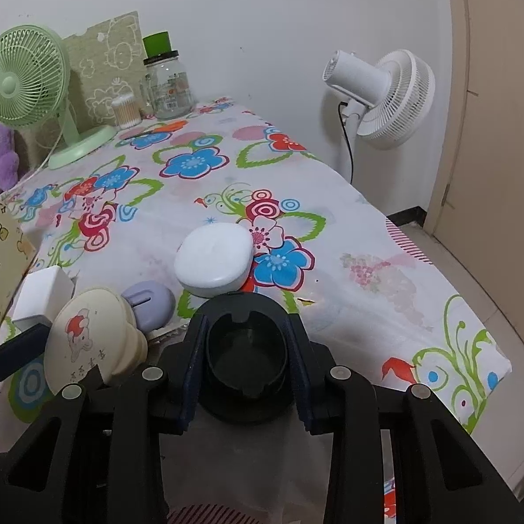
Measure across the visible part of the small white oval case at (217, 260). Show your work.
Real span ≈ 4.7 cm
Edge pixels: (174, 260), (252, 260)
Apparent span = 252 - 174 = 78 px
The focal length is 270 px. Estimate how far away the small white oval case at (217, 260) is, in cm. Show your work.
Depth = focal length × real span / apparent span = 270 × 4.7 / 78 = 16.3 cm
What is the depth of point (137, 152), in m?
0.369
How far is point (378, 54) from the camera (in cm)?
58.6
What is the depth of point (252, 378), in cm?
10.6
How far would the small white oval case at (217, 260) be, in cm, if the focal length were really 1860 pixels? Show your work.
Depth = focal length × real span / apparent span = 1860 × 4.7 / 78 = 112.1 cm
